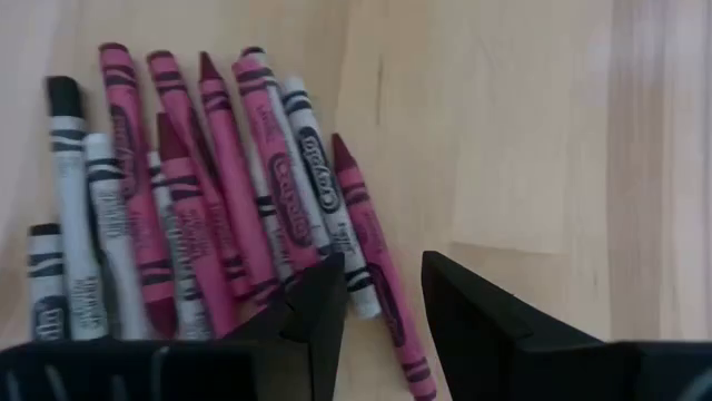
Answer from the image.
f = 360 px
The off-center distance of the pink crayon seen at x=167, y=76 from the gripper centerline is 0.069 m left.
Horizontally, the maroon crayon seen at x=250, y=235 is offset from the gripper to the left.
The z-distance from the camera to the pink crayon seen at x=167, y=76 is 0.111 m.
Per the wrist feed, pointing the jaws at the pink crayon seen at x=167, y=76 needs a move up.
In the gripper's frame, the maroon crayon seen at x=250, y=235 sits relative to its pointing line, up or down, at 0.008 m up.
